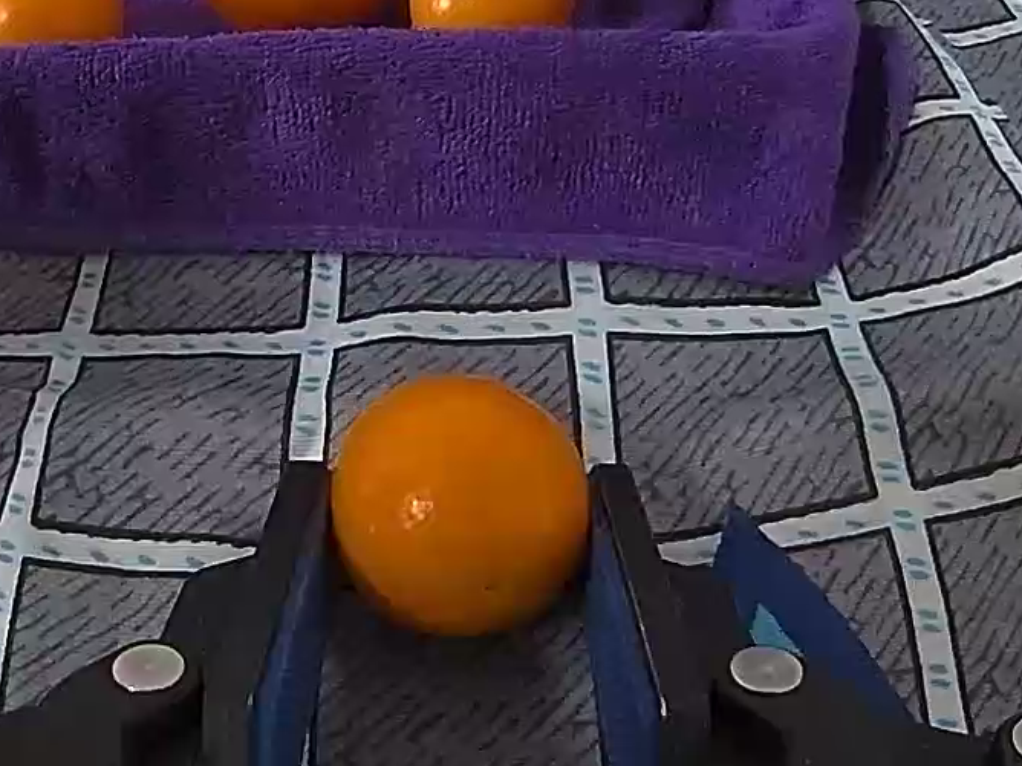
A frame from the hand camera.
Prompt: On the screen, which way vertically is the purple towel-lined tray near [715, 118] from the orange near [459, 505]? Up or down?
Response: up

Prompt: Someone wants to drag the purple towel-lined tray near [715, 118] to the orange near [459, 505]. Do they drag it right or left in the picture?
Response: left

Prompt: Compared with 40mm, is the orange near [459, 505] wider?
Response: nope

